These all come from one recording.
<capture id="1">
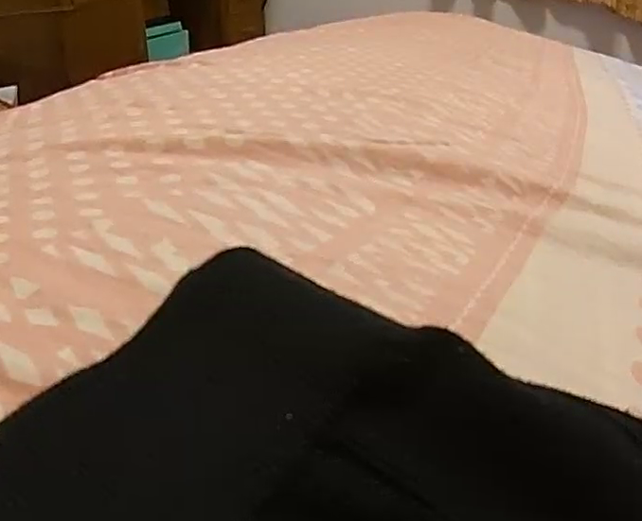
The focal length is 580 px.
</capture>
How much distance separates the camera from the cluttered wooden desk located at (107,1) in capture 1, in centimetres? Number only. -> 152.3
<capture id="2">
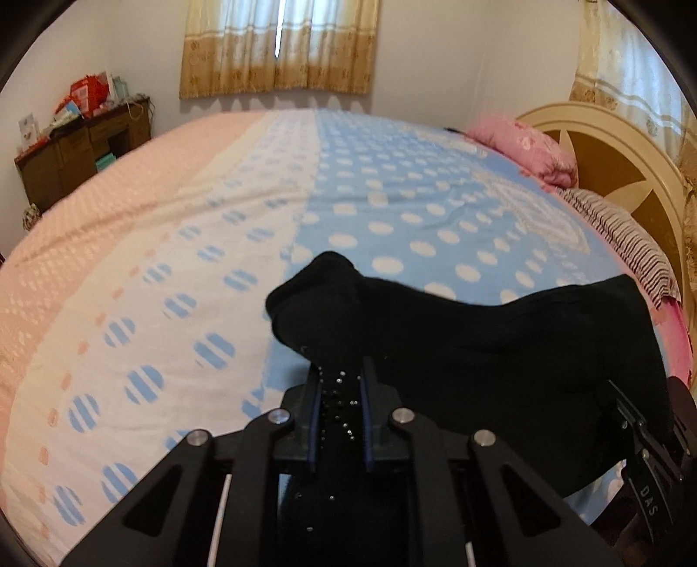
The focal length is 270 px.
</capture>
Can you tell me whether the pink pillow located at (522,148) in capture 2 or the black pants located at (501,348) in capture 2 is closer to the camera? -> black pants
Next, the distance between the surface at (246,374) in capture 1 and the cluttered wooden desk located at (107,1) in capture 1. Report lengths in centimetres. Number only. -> 171.2
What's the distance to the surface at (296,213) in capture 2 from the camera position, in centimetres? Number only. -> 30.7
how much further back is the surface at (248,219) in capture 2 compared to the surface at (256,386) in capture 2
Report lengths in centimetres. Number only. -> 13.1
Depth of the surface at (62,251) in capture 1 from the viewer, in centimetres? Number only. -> 19.9
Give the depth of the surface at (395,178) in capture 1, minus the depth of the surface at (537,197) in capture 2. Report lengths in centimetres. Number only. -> -27.1
